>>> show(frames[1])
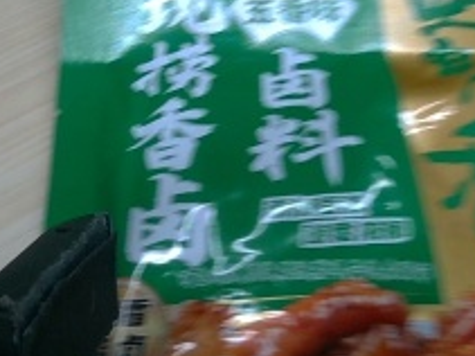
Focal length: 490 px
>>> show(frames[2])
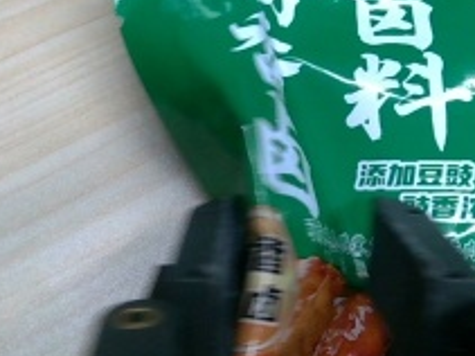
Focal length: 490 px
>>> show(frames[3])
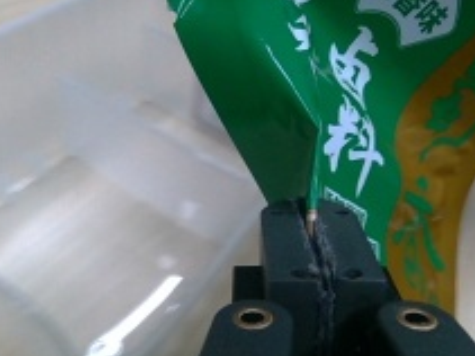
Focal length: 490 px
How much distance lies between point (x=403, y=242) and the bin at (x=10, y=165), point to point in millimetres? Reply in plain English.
Measured point to point, point (x=403, y=242) and the bin at (x=10, y=165) are 225 millimetres apart.
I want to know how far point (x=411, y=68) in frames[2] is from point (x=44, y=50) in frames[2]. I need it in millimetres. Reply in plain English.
The estimated distance from point (x=44, y=50) in frames[2] to point (x=411, y=68) in frames[2] is 100 millimetres.
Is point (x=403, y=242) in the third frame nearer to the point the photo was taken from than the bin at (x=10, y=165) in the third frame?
yes
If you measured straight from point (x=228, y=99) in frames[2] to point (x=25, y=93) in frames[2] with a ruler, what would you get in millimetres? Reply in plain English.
In the real scene, point (x=228, y=99) in frames[2] and point (x=25, y=93) in frames[2] are separated by 64 millimetres, point to point.
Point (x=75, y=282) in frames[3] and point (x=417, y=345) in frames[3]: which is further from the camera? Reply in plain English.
Given point (x=75, y=282) in frames[3] and point (x=417, y=345) in frames[3], the farther one from the lens is point (x=75, y=282) in frames[3].
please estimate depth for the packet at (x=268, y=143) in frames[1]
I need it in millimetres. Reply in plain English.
The depth of the packet at (x=268, y=143) in frames[1] is 134 millimetres.
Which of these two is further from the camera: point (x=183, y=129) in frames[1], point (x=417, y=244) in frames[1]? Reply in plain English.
Between point (x=183, y=129) in frames[1] and point (x=417, y=244) in frames[1], the more distant from the lens is point (x=183, y=129) in frames[1].
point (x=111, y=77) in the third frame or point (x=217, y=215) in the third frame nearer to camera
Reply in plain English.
Of point (x=111, y=77) in the third frame and point (x=217, y=215) in the third frame, the lower depth value goes to point (x=217, y=215) in the third frame.
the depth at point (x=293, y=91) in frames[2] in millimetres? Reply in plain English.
Point (x=293, y=91) in frames[2] is at a depth of 118 millimetres.
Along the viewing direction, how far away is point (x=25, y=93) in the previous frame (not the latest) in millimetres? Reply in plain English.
Point (x=25, y=93) in the previous frame (not the latest) appears at a camera distance of 137 millimetres.
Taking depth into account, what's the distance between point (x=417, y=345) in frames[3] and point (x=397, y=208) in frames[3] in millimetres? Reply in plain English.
The straight-line distance between point (x=417, y=345) in frames[3] and point (x=397, y=208) in frames[3] is 100 millimetres.
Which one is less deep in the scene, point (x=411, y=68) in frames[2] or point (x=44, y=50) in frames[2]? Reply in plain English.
Between point (x=411, y=68) in frames[2] and point (x=44, y=50) in frames[2], the one closer to the camera is point (x=411, y=68) in frames[2].
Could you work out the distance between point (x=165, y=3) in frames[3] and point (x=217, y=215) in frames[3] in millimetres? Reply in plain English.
Point (x=217, y=215) in frames[3] lies at a distance from point (x=165, y=3) in frames[3] of about 156 millimetres.
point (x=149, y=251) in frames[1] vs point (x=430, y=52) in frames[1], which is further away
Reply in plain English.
Of point (x=149, y=251) in frames[1] and point (x=430, y=52) in frames[1], the one with the larger depth is point (x=430, y=52) in frames[1].
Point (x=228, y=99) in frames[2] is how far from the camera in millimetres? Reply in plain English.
Point (x=228, y=99) in frames[2] is at a depth of 106 millimetres.
